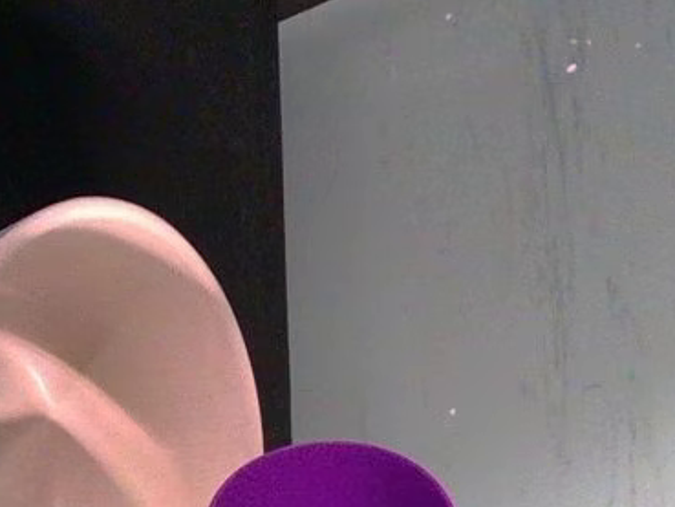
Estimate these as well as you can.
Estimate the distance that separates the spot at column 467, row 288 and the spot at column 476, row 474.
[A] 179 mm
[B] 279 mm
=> A
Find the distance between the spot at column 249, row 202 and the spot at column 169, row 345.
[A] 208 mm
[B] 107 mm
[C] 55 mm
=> A
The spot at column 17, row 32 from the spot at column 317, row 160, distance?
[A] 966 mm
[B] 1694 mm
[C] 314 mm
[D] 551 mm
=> D
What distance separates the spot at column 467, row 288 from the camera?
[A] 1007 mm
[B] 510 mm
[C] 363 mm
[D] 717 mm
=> D
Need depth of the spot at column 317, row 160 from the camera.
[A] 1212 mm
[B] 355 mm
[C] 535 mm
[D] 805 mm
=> D
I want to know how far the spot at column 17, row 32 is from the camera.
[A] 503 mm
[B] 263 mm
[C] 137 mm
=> B
